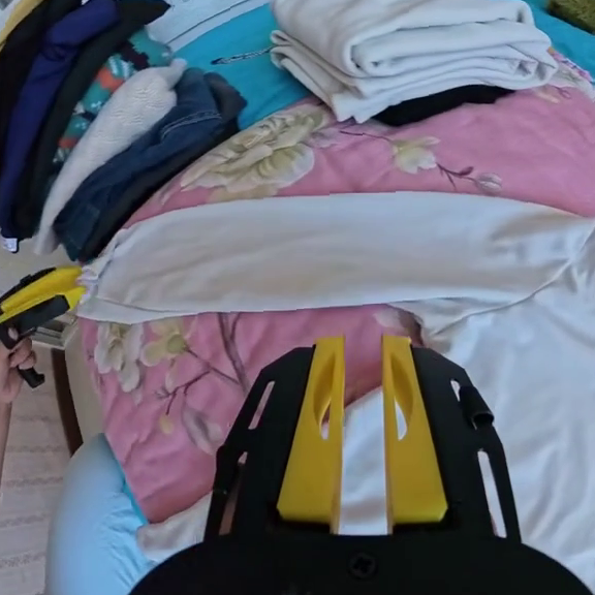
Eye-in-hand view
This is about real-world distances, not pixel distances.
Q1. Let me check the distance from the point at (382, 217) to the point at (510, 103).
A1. Approx. 27.2 cm

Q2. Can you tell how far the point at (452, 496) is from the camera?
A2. Approx. 4.9 cm

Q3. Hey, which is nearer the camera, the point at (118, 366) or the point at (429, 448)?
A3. The point at (429, 448)

